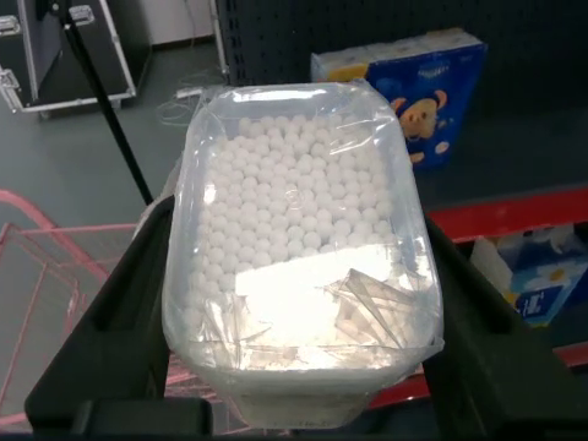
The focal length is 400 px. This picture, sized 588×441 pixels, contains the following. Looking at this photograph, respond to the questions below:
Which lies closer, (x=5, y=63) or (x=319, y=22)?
(x=319, y=22)

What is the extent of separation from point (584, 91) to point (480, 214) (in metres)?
0.322

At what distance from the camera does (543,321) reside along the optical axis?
0.786 metres

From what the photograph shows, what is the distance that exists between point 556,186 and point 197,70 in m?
2.597

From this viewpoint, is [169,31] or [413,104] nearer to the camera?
[413,104]

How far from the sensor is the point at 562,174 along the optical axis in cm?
48.0

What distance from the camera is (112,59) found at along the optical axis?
2.221 meters

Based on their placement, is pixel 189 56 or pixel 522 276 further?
pixel 189 56

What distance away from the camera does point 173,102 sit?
2.444 meters

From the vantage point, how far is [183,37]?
3003 millimetres

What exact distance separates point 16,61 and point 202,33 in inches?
52.15

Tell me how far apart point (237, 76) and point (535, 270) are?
0.547 m

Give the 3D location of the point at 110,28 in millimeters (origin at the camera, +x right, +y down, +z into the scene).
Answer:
(-984, -1032, 2110)

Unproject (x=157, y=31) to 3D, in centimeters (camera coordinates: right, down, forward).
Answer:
(-101.0, -139.9, 293.3)

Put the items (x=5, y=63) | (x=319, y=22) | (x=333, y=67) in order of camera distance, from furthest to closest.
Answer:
(x=5, y=63) → (x=319, y=22) → (x=333, y=67)

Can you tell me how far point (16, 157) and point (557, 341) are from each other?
252.2 centimetres

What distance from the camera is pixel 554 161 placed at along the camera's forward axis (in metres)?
0.496

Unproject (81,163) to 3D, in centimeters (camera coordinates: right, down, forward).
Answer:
(-113.8, -30.5, 208.4)

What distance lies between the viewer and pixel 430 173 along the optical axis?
48.3 centimetres

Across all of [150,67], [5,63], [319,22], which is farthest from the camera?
[150,67]

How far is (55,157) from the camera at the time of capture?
2.136 m

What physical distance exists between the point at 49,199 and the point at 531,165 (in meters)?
2.053

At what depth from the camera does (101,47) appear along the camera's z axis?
2166mm
